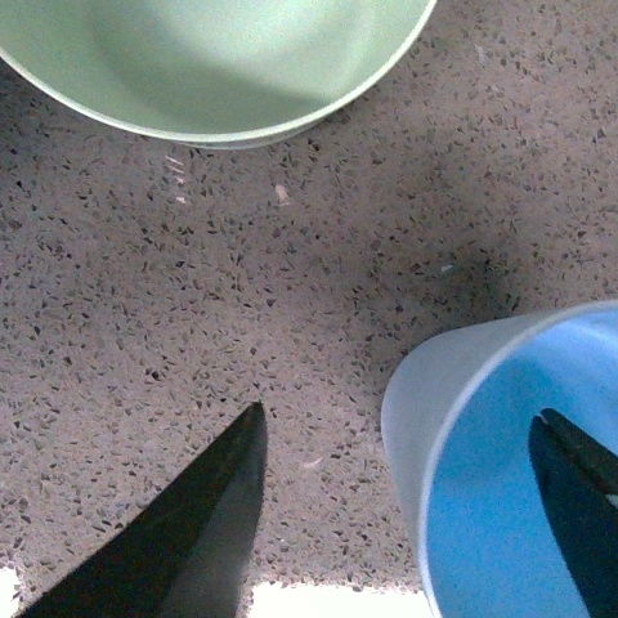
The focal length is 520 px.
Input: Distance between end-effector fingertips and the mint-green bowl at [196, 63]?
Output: 12.5 centimetres
